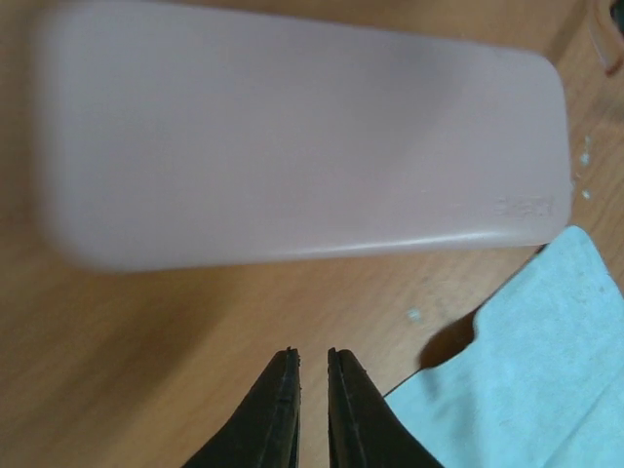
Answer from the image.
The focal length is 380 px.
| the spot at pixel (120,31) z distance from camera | 3.7 in |
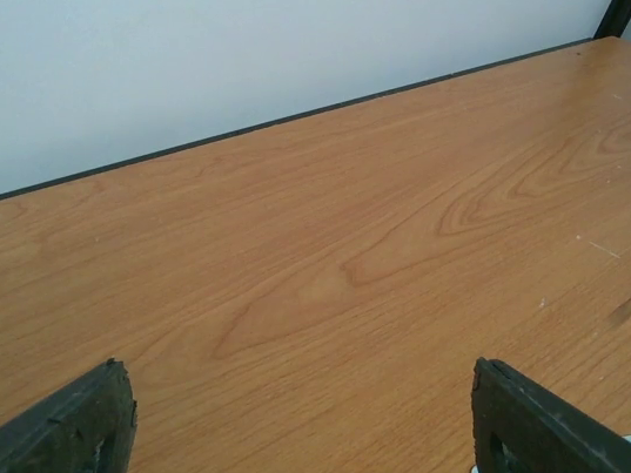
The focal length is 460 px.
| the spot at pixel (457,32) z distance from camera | 23.2 in |
